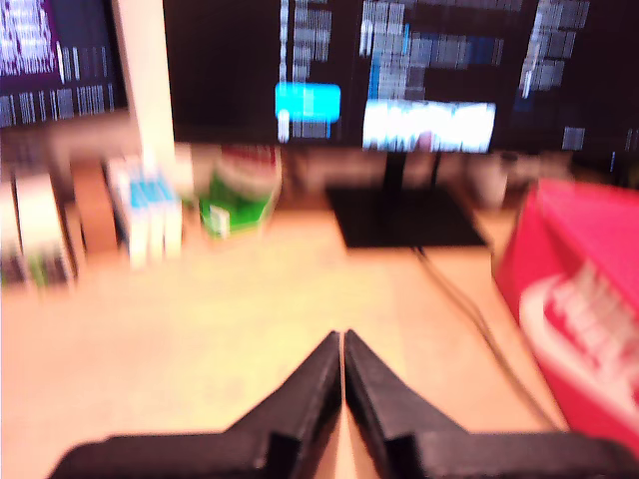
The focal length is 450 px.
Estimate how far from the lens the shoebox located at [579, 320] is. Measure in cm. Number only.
36.2
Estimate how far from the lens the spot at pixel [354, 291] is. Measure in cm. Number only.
47.6
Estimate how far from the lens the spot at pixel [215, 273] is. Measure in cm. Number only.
48.0
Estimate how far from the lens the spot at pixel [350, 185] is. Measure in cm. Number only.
67.2
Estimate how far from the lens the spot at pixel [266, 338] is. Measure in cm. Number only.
40.8
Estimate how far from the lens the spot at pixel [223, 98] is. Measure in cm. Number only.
44.9
